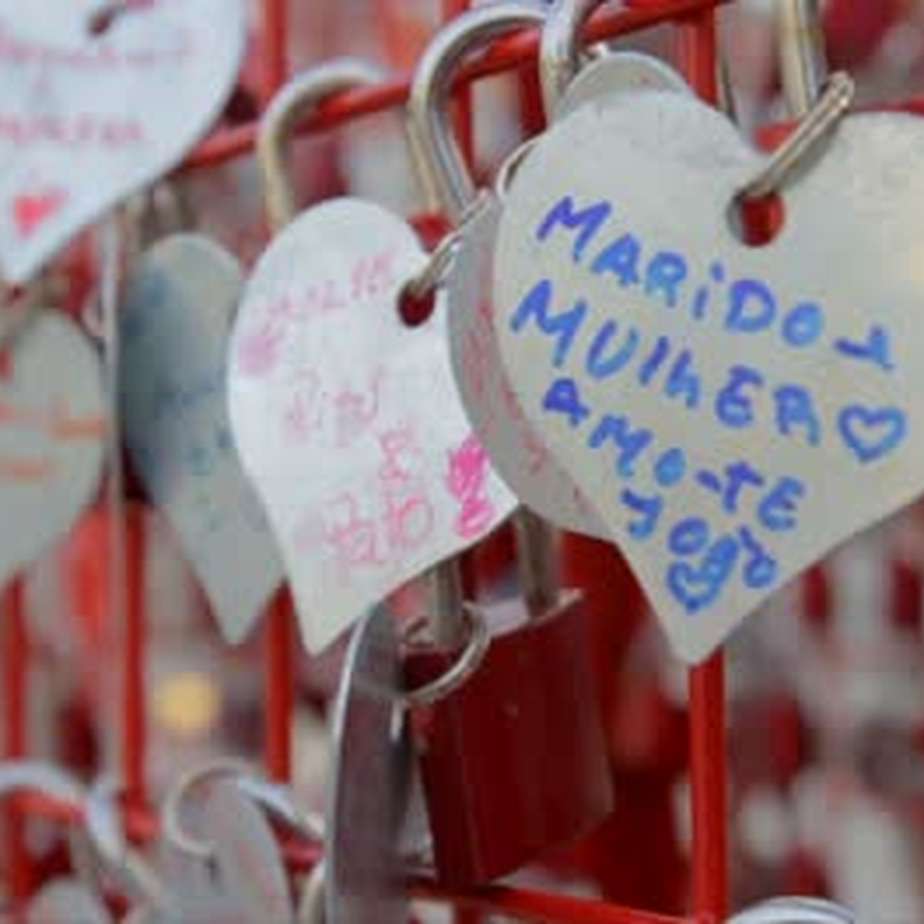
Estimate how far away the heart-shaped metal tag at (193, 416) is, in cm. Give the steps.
Opposite edges: (173, 234), (229, 643)
Real size ~ 6.1 cm
Size in pixels = sqrt((229 - 173)**2 + (643 - 234)**2) = 413 px
Focal length ~ 3960 px
Distance from the camera = focal length * real size / size in pixels = 3960 * 6.1 / 413 = 58.5 cm
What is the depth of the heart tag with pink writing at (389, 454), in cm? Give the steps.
Opposite edges: (284, 227), (412, 579)
Real size ~ 5.0 cm
Size in pixels = sqrt((412 - 284)**2 + (579 - 227)**2) = 375 px
Distance from the camera = focal length * real size / size in pixels = 3960 * 5.0 / 375 = 52.8 cm
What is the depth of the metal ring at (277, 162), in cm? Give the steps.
Opposite edges: (378, 63), (269, 229)
Real size ~ 2.9 cm
Size in pixels = sqrt((378 - 269)**2 + (229 - 63)**2) = 199 px
Distance from the camera = focal length * real size / size in pixels = 3960 * 2.9 / 199 = 57.7 cm
